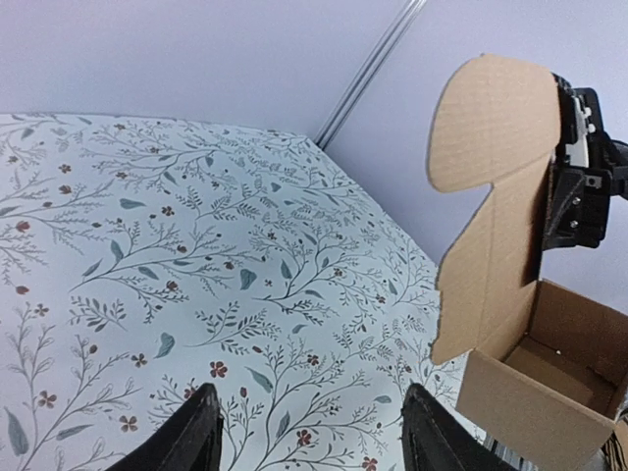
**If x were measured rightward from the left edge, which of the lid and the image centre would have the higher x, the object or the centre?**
The object

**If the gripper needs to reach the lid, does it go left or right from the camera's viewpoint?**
Right

